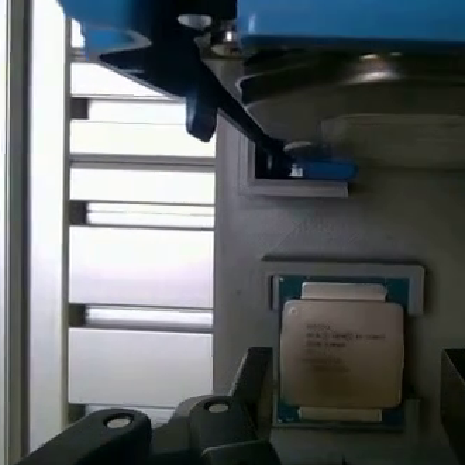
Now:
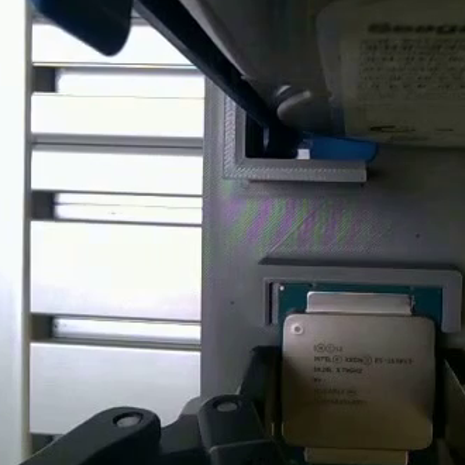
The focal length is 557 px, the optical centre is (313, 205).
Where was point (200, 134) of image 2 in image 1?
[211, 156]
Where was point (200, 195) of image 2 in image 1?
[212, 205]
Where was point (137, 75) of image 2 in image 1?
[158, 105]
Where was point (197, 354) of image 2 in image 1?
[210, 335]
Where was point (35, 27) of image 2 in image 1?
[74, 65]
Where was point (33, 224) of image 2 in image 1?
[71, 229]
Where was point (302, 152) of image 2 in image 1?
[295, 170]
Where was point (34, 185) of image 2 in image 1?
[72, 196]
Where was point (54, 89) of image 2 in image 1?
[86, 116]
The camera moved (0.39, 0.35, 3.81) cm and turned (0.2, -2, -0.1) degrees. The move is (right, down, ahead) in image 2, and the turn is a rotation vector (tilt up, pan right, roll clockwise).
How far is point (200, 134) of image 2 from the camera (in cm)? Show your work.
Match in image 1: (211, 156)
Lens distortion: small
With the camera's turn undone = (211, 156) rotated by (-0.2, 2, 0.1) degrees = (231, 158)
Parallax in x = 231 - 200 = 31 px
Pixels from centre = 231 - 313 = -82 px
Depth = (focal length · move right - pixels from centre · move ahead) / parallax = (557 · 0.39 - (-82) · 3.81) / 31 = (217.23 - (-312.42)) / 31 = 529.65 / 31 = 17.1 cm
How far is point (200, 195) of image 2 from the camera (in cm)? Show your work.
Match in image 1: (212, 205)
Lens distortion: small
With the camera's turn undone = (212, 205) rotated by (-0.2, 2, 0.1) degrees = (232, 207)
Parallax in x = 232 - 200 = 32 px
Pixels from centre = 232 - 313 = -81 px
Depth = (focal length · move right - pixels from centre · move ahead) / parallax = (557 · 0.39 - (-81) · 3.81) / 32 = (217.23 - (-308.61)) / 32 = 525.84 / 32 = 16.4 cm
